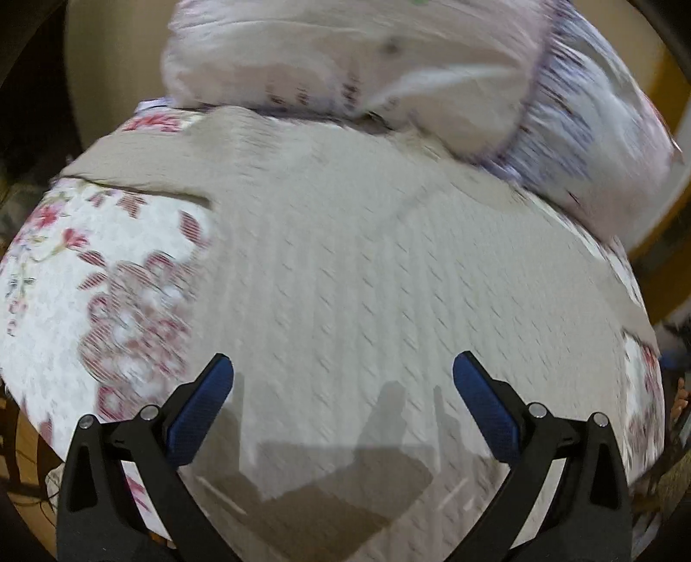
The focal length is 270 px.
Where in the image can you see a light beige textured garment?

x=346, y=268

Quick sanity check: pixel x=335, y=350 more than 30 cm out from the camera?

no

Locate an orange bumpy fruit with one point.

I can't find the orange bumpy fruit in this picture.

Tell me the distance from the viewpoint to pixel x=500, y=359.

17.3 cm from the camera.

